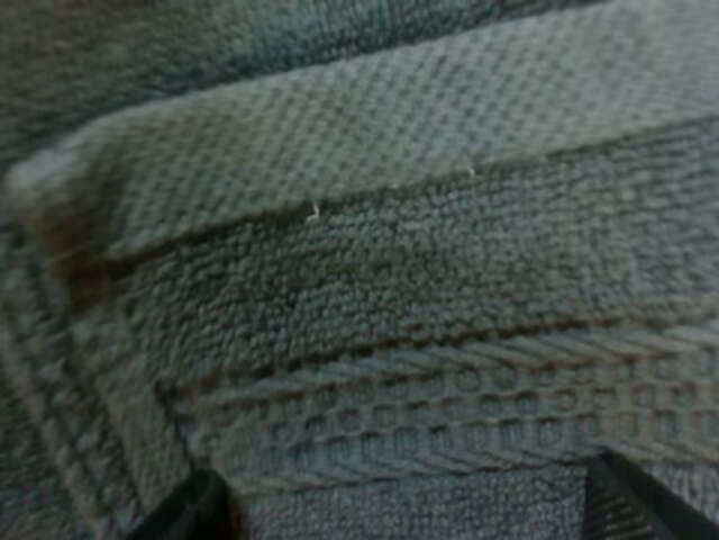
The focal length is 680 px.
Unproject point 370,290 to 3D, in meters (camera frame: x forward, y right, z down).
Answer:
(0.135, -0.001, 0.002)

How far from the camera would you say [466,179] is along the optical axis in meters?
0.130

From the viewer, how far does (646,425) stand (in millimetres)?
141

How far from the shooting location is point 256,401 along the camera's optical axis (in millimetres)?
139

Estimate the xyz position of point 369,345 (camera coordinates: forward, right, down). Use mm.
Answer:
(138, -2, 13)

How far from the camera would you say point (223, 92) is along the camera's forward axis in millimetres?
126

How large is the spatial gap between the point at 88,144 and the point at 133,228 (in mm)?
17

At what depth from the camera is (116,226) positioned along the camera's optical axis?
0.130 metres

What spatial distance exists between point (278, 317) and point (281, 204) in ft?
0.075

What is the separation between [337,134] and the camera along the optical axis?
12.7 centimetres

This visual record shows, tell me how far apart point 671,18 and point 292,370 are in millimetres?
97

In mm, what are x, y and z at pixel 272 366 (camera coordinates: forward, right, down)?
(138, -21, 17)

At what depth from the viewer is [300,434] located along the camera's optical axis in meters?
0.141

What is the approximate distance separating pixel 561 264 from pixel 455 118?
0.116 feet

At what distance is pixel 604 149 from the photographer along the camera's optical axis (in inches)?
5.07

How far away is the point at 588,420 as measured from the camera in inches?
5.55

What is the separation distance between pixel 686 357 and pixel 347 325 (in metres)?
0.068

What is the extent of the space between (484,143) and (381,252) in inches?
1.11
